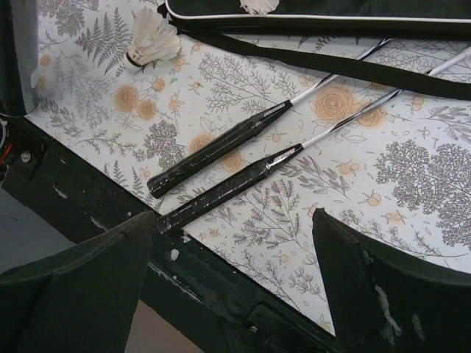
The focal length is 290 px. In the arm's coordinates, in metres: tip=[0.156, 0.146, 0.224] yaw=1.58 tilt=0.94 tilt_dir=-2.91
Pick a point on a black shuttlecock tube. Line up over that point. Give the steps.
Black shuttlecock tube: at (18, 86)
Where the gripper would land: (287, 200)
Error right in the image ≈ -0.332 m
Error up in the image ≈ 0.146 m
Image right, in the arm's axes = (cos(yaw), sin(yaw)) = (cos(1.58), sin(1.58)) = (-0.009, 1.000)
Image up, in the arm's axes = (-sin(yaw), cos(yaw)) = (-1.000, -0.009)
Move = error right × image right + error up × image up = -0.332 × (-0.009, 1.000) + 0.146 × (-1.000, -0.009) = (-0.143, -0.333) m
Goal = tip + move = (0.156, 0.146) + (-0.143, -0.333) = (0.013, -0.187) m
Length of the move = √((-0.143)² + (-0.333)²) = 0.362 m
Lined up already (within 0.02 m)? 0.362 ≥ 0.02, so no
